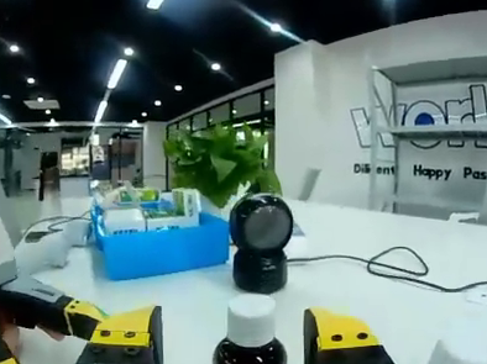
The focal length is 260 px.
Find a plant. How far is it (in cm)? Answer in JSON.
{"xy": [213, 164], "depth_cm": 68.5}
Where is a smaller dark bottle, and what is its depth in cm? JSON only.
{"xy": [249, 362], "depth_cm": 12.4}
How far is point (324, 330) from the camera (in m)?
0.082
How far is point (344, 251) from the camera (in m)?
0.510
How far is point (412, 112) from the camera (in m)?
2.131
